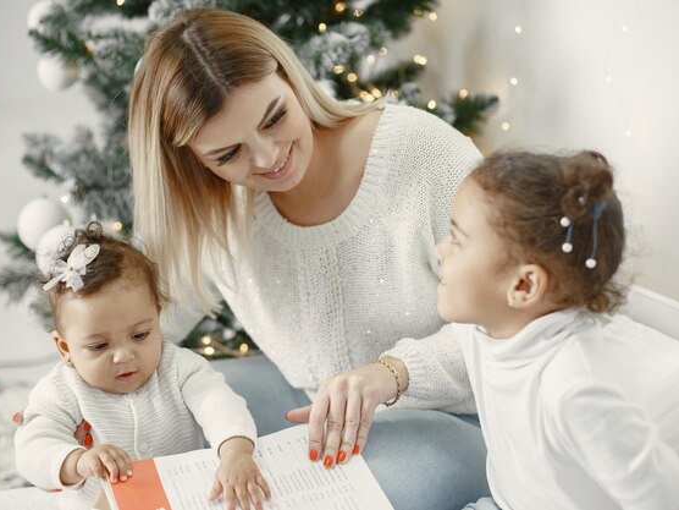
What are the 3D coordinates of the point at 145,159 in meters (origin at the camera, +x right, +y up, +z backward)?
(-0.35, 0.17, -1.44)

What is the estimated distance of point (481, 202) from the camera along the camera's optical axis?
3.31 ft

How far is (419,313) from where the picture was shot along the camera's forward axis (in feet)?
4.96

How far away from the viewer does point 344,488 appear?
3.76 ft

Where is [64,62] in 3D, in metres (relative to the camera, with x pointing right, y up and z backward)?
(-0.65, 0.45, -1.89)

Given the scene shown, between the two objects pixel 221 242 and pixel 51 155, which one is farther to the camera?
pixel 51 155

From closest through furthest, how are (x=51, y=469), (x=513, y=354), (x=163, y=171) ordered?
(x=513, y=354)
(x=51, y=469)
(x=163, y=171)

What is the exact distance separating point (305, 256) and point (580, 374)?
0.71 m

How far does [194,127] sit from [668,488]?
87cm

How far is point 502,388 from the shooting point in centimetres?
104

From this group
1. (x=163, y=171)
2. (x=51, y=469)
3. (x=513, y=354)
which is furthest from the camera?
(x=163, y=171)

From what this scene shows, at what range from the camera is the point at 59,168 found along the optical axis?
2053 mm

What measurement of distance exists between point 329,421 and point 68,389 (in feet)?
1.43

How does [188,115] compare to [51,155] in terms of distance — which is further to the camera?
[51,155]

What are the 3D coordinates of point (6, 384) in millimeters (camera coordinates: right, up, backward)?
(-1051, -409, -2548)

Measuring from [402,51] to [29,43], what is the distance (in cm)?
147

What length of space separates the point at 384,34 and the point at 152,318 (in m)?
1.00

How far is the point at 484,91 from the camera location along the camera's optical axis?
2.15 metres

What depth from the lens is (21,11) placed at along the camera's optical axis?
2.96 m

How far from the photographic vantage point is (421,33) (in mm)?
2364

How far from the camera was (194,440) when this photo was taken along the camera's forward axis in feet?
4.58

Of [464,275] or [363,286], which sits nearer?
[464,275]

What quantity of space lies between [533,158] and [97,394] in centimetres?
80
